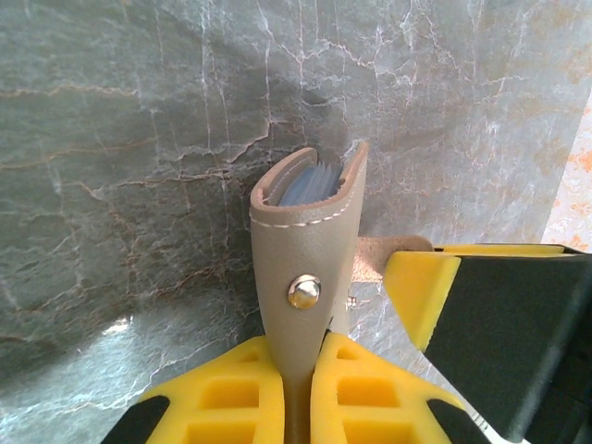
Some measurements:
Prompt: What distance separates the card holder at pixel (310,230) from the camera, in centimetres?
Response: Somewhere near 6.5 centimetres.

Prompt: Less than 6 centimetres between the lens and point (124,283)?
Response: no

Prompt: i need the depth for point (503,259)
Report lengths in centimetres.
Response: About 10.9 centimetres from the camera.

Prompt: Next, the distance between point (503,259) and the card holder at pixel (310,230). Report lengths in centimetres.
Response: My estimate is 7.5 centimetres.

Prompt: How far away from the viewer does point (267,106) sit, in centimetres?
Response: Around 11.0 centimetres.

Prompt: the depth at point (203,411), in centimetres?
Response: Its depth is about 5.9 centimetres.

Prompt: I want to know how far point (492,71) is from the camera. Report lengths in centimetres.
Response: Around 22.9 centimetres.

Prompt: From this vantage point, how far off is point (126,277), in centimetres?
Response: Depth: 9.2 centimetres.

